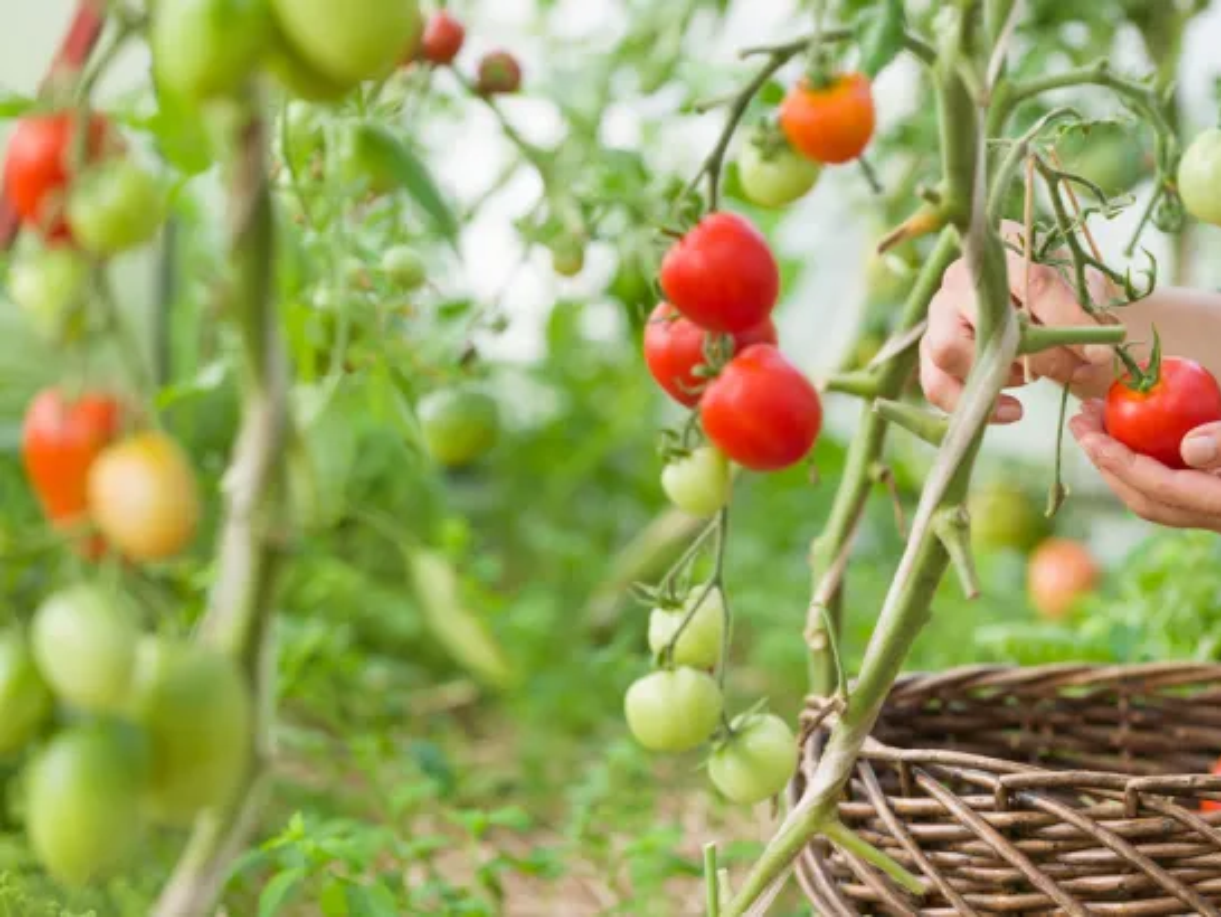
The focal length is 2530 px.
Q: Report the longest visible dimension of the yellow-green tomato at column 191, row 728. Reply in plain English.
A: Based on the photo, the length of the yellow-green tomato at column 191, row 728 is estimated at 6 centimetres.
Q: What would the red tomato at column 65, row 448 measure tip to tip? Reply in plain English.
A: The actual length of the red tomato at column 65, row 448 is close to 5 centimetres.
